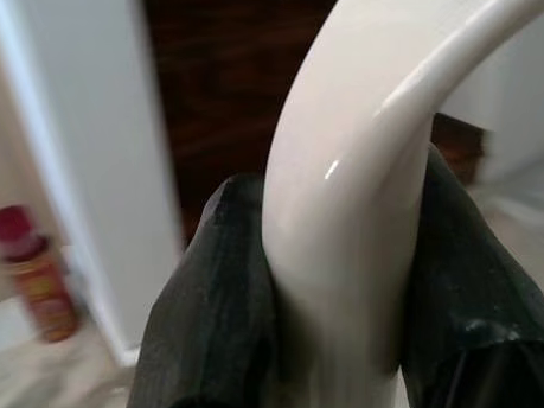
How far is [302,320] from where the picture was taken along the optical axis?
0.208ft

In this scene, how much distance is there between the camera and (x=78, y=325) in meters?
1.030

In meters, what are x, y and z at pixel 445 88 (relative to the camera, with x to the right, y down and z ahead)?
(0.022, -0.014, 0.059)

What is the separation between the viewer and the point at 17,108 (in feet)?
3.011

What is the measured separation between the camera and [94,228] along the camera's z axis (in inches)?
31.58

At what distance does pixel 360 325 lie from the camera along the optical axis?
0.067m

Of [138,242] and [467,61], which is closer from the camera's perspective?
[467,61]

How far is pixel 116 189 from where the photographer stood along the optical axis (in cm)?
79.8

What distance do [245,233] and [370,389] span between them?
35 millimetres

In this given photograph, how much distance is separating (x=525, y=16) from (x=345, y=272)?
42 mm

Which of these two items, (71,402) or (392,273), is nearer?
(392,273)

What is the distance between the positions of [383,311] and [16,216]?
922 millimetres

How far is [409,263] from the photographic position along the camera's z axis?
61mm

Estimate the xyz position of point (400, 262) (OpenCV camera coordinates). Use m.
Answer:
(0.016, 0.007, 0.060)

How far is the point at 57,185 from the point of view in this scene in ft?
2.621

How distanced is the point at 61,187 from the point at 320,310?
0.811 metres

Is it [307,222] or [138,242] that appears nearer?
[307,222]

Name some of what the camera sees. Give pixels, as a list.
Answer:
- dustpan handle [371,138]
